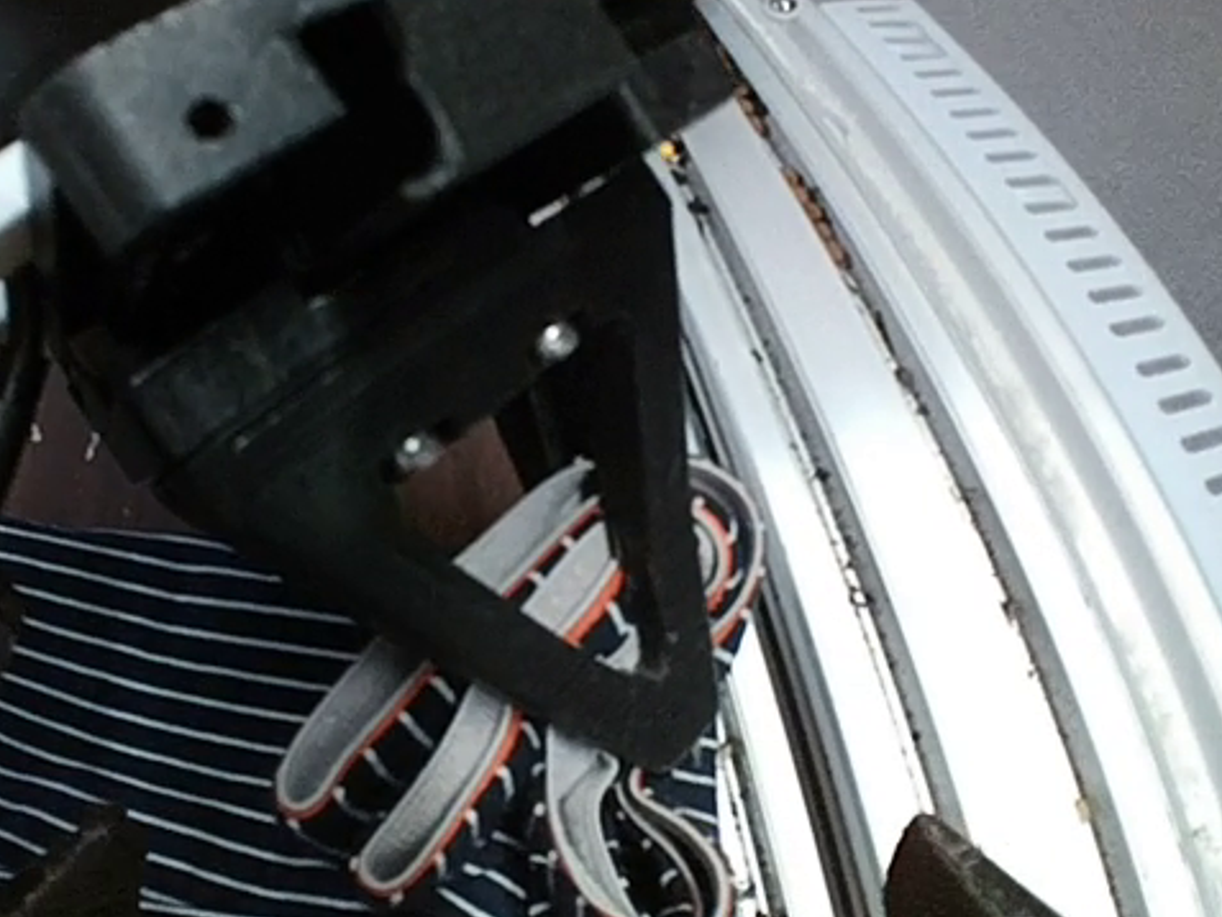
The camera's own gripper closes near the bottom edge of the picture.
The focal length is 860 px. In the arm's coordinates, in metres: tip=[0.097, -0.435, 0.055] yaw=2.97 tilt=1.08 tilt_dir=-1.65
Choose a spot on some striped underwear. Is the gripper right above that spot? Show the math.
Striped underwear: pixel (406, 859)
Where the gripper would land: (541, 899)
Gap right in the picture ≈ -0.016 m
Gap up in the picture ≈ 0.003 m
Picture right, in the arm's axes = (cos(yaw), sin(yaw)) = (cos(2.97), sin(2.97)) = (-0.985, 0.171)
Picture up, in the arm's axes = (-sin(yaw), cos(yaw)) = (-0.171, -0.985)
Move = gap right × picture right + gap up × picture up = -0.016 × (-0.985, 0.171) + 0.003 × (-0.171, -0.985) = (0.015, -0.006) m
Target = tip + move = (0.097, -0.435) + (0.015, -0.006) = (0.112, -0.441) m
Distance to move = √(0.015² + (-0.006)²) = 0.016 m
Lined up (within 0.02 m)? 0.016 < 0.02, so yes
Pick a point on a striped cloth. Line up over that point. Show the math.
Striped cloth: pixel (172, 667)
Where the gripper would land: (541, 899)
Gap right in the picture ≈ -0.078 m
Gap up in the picture ≈ 0.045 m
Picture right, in the arm's axes = (cos(yaw), sin(yaw)) = (cos(2.97), sin(2.97)) = (-0.985, 0.171)
Picture up, in the arm's axes = (-sin(yaw), cos(yaw)) = (-0.171, -0.985)
Move = gap right × picture right + gap up × picture up = -0.078 × (-0.985, 0.171) + 0.045 × (-0.171, -0.985) = (0.069, -0.058) m
Target = tip + move = (0.097, -0.435) + (0.069, -0.058) = (0.166, -0.493) m
Distance to move = √(0.069² + (-0.058)²) = 0.090 m
Lined up before moving (within 0.02 m)? 0.090 ≥ 0.02, so no
